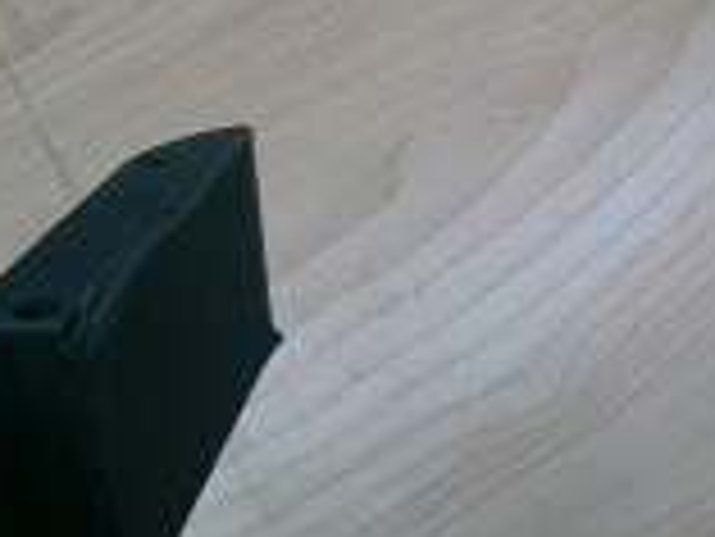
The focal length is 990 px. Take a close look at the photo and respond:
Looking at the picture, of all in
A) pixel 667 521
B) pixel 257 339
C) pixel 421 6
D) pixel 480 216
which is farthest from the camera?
pixel 421 6

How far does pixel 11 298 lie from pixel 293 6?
8.09 inches

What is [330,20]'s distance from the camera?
26.5 centimetres

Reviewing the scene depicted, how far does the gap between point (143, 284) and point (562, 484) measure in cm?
12.9

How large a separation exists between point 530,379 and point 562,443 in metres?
0.015

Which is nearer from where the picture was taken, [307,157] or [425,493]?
[425,493]

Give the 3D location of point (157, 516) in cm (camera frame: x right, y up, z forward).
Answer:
(-1.5, -1.9, 8.4)

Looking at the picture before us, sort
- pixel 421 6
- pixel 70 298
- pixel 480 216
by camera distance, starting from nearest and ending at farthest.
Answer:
pixel 70 298, pixel 480 216, pixel 421 6

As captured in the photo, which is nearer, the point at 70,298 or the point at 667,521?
the point at 70,298

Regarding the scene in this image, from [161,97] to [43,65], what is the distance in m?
0.036

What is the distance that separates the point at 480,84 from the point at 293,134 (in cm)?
4.7

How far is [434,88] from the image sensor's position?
0.805 feet

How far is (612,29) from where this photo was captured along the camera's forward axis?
0.245m

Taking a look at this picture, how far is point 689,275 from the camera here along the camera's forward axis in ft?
0.676

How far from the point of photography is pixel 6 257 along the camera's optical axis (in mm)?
245

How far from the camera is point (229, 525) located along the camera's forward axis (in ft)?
0.658

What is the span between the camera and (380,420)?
20.4cm

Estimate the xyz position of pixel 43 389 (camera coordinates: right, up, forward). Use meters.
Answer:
(-0.021, -0.008, 0.075)

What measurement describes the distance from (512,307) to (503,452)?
3.2 centimetres

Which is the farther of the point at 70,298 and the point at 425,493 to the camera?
the point at 425,493

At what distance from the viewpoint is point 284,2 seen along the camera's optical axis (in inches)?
10.68

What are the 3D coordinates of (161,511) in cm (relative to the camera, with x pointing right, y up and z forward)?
(-1.5, -1.9, 8.5)

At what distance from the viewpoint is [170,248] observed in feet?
0.280
